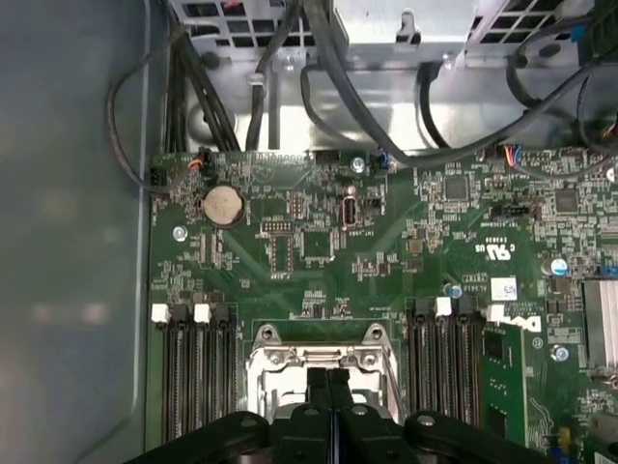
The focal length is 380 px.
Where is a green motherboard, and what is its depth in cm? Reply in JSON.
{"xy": [477, 261], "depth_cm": 19.8}
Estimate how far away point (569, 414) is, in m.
0.189
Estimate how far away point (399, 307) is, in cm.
19.6
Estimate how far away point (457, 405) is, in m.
0.189
